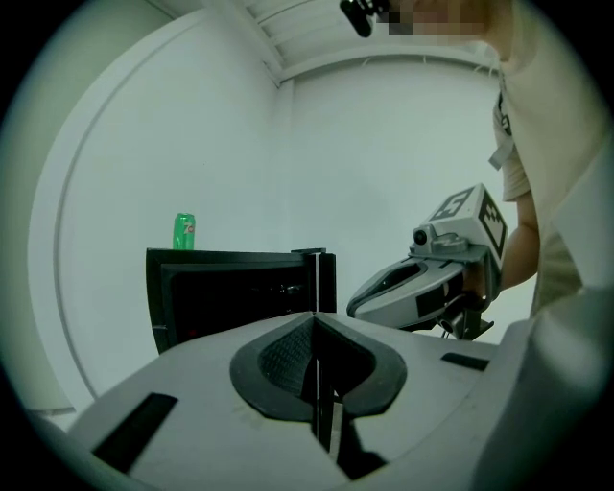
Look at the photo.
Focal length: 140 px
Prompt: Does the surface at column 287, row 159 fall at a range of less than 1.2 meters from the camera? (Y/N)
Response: Y.

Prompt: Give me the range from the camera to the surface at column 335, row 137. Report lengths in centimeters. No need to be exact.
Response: The distance from the camera to the surface at column 335, row 137 is 81 centimeters.

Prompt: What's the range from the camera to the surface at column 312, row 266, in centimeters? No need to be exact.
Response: In this image, the depth of the surface at column 312, row 266 is roughly 41 centimeters.

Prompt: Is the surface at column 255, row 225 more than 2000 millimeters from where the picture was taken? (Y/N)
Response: N.

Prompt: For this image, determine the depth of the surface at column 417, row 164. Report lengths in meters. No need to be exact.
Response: The camera sees the surface at column 417, row 164 at a depth of 0.65 meters.

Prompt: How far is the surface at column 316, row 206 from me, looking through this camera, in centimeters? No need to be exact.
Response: The distance from the camera to the surface at column 316, row 206 is 81 centimeters.

